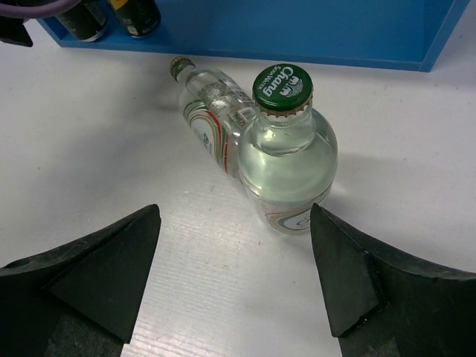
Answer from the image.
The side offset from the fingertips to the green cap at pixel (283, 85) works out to 2.3 cm to the right.
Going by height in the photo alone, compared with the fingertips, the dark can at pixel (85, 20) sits higher.
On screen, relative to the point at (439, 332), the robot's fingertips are higher.
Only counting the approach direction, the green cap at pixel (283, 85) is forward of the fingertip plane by 3.5 cm.
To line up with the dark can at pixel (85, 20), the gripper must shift left.
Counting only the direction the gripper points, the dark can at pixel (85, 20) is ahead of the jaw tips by 31.9 cm.
